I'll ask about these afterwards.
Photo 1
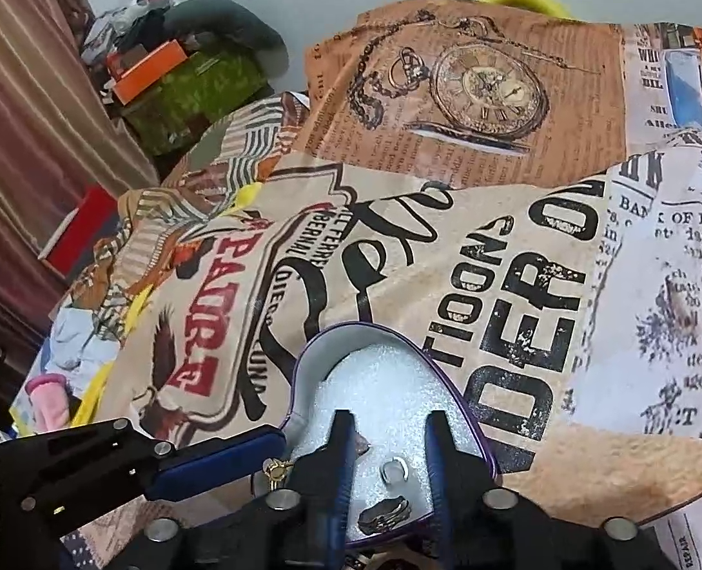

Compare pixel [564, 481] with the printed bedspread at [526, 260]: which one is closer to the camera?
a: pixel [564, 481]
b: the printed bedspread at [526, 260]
a: pixel [564, 481]
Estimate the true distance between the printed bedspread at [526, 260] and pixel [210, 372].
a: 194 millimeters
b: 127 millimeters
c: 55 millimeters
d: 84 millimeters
a: 194 millimeters
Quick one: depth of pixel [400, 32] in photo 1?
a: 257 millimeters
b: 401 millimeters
b: 401 millimeters
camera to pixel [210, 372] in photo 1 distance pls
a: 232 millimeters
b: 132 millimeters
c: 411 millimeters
a: 232 millimeters
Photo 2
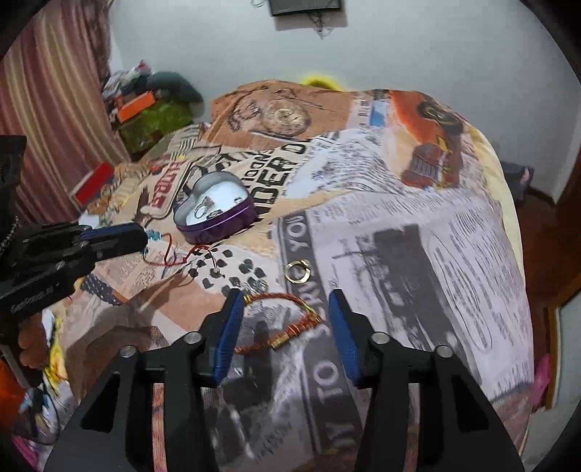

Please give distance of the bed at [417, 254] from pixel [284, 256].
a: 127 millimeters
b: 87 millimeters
a: 127 millimeters
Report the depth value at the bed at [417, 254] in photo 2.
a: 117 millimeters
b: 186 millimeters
b: 186 millimeters
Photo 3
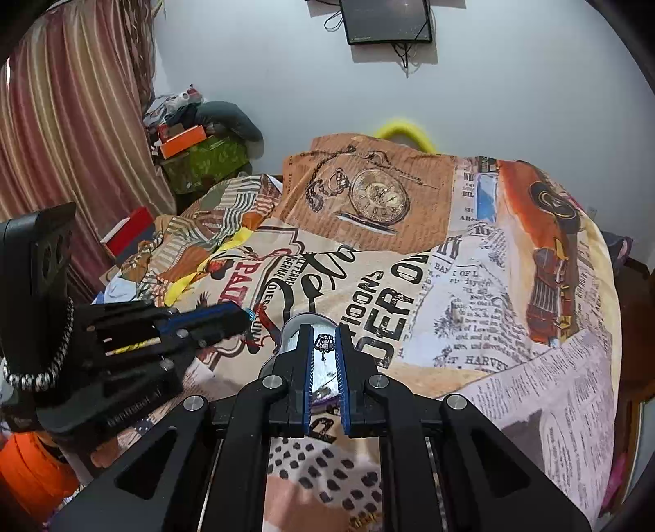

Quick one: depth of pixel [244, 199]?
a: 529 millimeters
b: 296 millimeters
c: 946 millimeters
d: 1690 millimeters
c: 946 millimeters
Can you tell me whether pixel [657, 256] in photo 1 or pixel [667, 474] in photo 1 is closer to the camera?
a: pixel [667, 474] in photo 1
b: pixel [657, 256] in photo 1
a: pixel [667, 474] in photo 1
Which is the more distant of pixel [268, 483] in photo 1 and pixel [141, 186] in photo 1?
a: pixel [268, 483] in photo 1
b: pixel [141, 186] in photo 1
b: pixel [141, 186] in photo 1
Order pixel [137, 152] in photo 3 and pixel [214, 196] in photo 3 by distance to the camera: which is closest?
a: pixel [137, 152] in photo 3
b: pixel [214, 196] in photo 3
b: pixel [214, 196] in photo 3
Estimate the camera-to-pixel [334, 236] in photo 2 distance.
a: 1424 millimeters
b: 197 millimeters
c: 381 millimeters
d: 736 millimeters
b: 197 millimeters
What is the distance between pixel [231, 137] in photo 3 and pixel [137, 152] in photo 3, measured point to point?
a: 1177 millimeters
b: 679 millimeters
b: 679 millimeters
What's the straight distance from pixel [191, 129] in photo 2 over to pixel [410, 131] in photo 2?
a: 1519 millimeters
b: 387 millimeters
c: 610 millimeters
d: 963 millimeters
d: 963 millimeters
